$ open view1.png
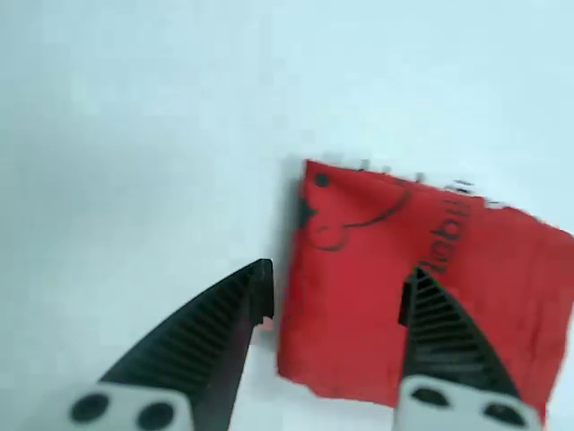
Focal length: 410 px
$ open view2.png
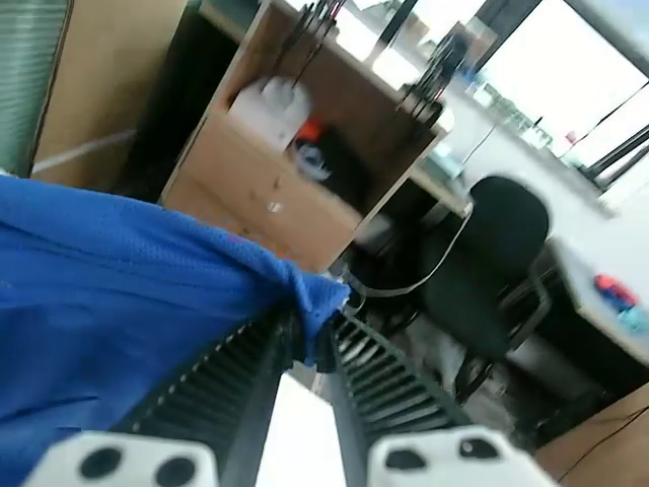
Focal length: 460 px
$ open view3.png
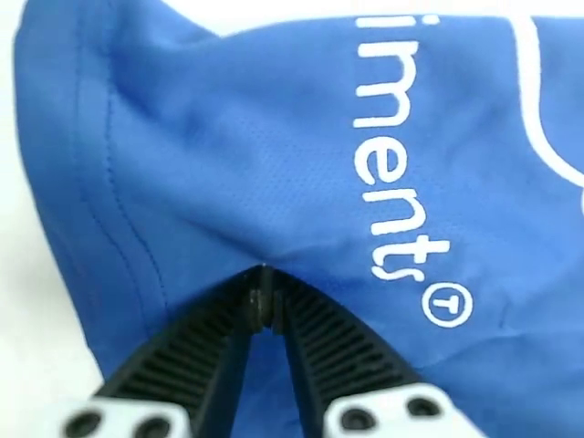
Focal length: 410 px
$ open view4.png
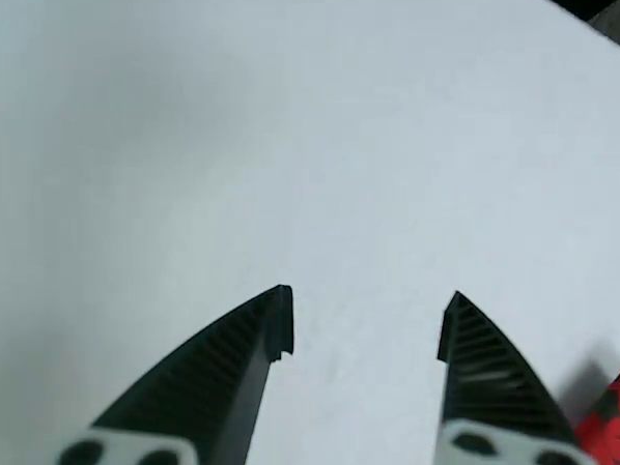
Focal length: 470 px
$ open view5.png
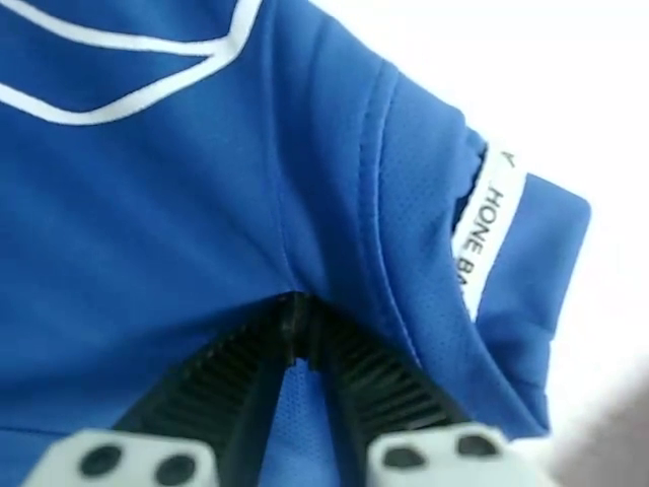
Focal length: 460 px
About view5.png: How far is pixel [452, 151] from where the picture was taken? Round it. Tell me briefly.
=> Estimated at 11 cm.
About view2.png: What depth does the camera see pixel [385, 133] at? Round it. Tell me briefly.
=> Roughly 153 cm from the viewpoint.
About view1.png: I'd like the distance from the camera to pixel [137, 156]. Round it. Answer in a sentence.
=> It's 28 cm away.
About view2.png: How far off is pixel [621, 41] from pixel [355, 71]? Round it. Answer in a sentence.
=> That's roughly 142 cm.
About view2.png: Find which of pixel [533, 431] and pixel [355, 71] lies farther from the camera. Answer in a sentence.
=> It's pixel [533, 431].
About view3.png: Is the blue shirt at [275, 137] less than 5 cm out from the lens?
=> No
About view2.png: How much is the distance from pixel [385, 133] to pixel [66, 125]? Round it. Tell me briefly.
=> Around 96 cm.
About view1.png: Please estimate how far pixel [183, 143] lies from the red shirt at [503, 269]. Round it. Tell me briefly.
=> Approximately 22 cm.
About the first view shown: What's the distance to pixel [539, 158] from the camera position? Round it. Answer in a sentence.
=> Its depth is about 29 cm.
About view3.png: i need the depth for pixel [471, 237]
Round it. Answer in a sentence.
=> It's 13 cm away.
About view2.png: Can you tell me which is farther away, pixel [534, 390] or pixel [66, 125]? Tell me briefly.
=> Looks like pixel [534, 390].
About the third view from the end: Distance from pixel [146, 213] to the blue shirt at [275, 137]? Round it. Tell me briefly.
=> About 4 cm.
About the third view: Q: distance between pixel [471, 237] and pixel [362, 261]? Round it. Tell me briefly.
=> About 4 cm apart.
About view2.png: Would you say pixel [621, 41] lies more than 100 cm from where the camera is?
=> Yes
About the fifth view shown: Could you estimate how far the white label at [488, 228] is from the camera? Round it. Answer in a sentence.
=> It's 11 cm away.
